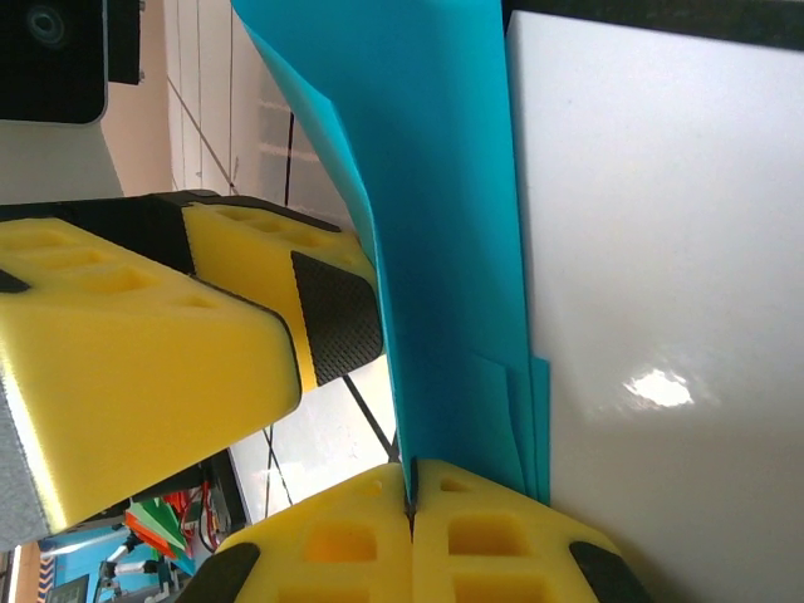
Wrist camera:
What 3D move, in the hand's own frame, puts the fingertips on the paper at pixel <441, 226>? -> Right 0.5 cm; up 4.7 cm; forward 1.3 cm
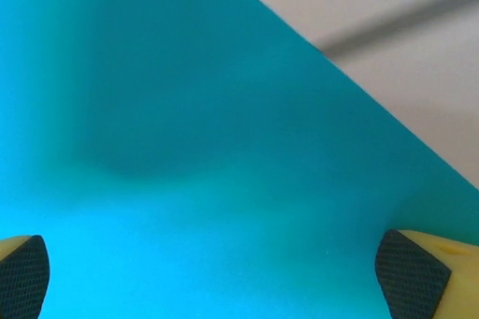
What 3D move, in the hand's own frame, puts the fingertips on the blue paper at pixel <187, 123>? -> Left 0.7 cm; up 2.4 cm; forward 2.5 cm
